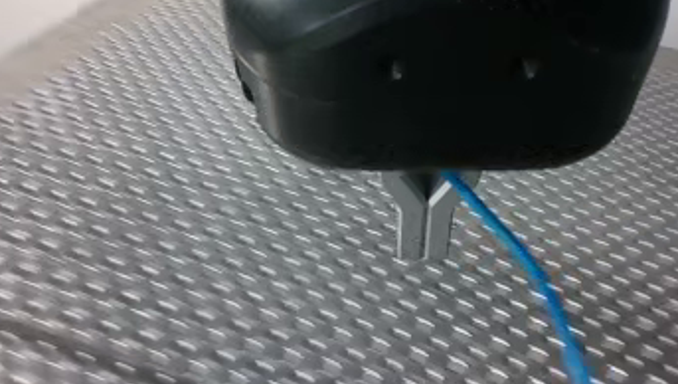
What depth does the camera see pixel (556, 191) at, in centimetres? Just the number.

41.4

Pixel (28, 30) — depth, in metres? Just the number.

0.593

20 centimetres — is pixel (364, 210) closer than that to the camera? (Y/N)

N.

